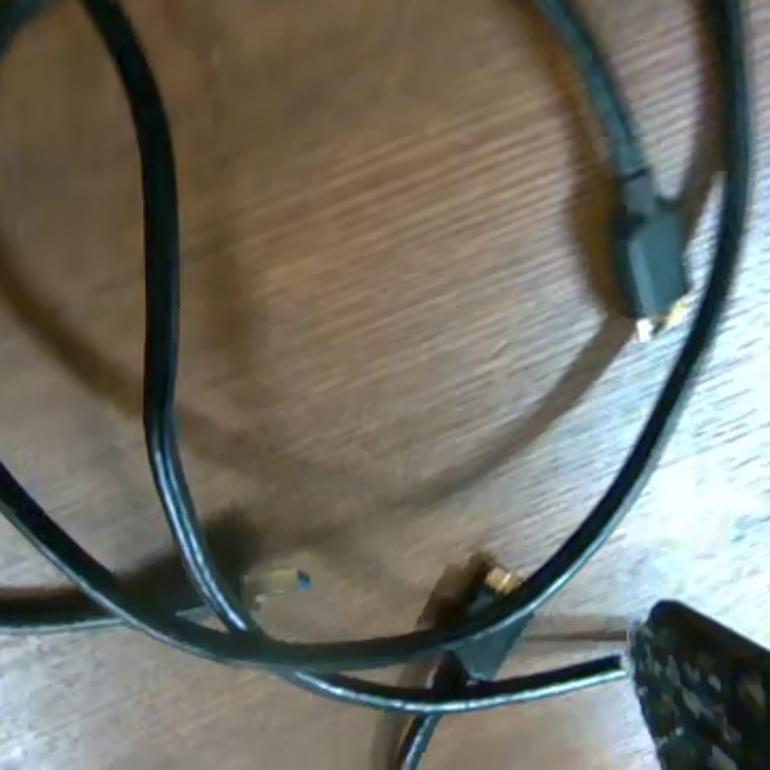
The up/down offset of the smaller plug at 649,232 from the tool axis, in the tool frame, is 3.6 cm up.
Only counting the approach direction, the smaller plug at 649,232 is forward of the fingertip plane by 8.1 cm.
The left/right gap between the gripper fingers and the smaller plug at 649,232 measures 7.3 cm right.
